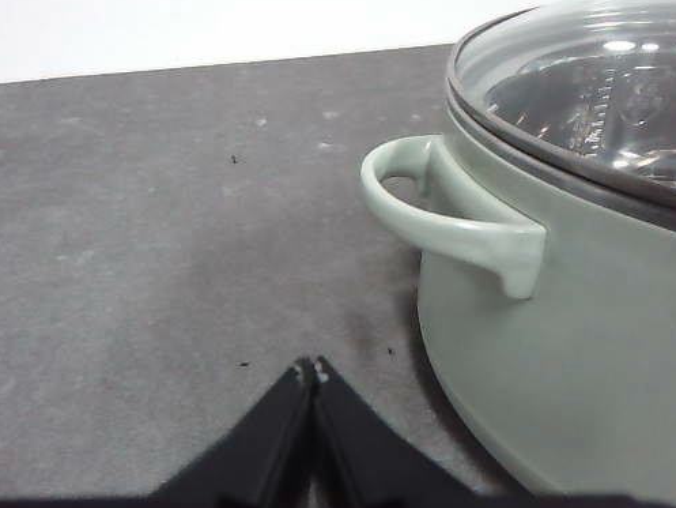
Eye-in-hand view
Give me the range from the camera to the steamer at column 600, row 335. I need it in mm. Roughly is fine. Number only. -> 175
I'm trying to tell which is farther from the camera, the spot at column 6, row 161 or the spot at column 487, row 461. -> spot at column 6, row 161
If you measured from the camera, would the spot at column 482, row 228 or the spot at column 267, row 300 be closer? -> spot at column 482, row 228
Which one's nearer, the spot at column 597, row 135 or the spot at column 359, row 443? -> spot at column 359, row 443
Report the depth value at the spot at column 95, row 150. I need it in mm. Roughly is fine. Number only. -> 524
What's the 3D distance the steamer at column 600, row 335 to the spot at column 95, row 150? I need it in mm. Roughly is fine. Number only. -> 462
